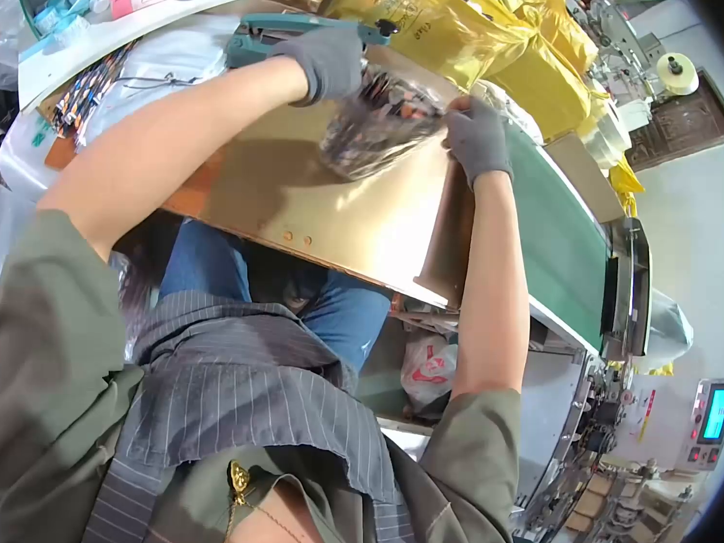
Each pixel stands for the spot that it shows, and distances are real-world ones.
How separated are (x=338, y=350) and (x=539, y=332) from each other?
23.01 inches

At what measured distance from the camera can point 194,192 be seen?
0.416 m

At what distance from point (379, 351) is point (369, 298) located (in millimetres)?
701

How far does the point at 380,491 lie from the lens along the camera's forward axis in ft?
0.577

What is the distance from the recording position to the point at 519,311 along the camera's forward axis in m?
0.264

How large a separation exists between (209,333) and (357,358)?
0.897 ft

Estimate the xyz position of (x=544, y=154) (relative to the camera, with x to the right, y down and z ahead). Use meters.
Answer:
(0.505, -0.307, 0.645)

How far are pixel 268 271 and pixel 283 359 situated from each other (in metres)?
0.653

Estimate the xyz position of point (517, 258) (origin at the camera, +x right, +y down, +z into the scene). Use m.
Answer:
(0.158, -0.012, 0.269)

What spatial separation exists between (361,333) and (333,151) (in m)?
0.327

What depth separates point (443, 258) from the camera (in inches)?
22.73

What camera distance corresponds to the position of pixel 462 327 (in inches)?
11.93

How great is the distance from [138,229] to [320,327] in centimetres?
73.7

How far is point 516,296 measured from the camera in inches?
10.35

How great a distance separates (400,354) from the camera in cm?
115.4

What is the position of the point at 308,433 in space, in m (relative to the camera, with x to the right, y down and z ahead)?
(-0.029, 0.096, 0.154)

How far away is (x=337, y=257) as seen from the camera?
653mm

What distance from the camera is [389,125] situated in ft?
1.039
